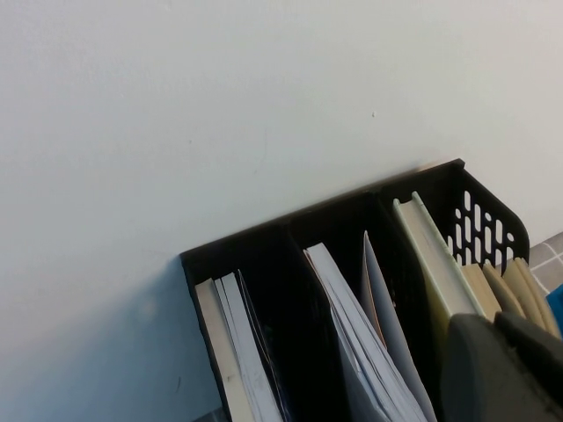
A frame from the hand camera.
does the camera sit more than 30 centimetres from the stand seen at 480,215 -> Yes
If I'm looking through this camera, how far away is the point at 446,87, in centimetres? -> Approximately 40.3 centimetres.
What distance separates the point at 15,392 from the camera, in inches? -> Roughly 15.8 inches.
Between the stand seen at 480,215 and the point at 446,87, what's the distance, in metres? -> Just about 0.108 metres.
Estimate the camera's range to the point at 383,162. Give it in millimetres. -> It's about 427 millimetres away.
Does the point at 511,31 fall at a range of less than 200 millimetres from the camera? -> No
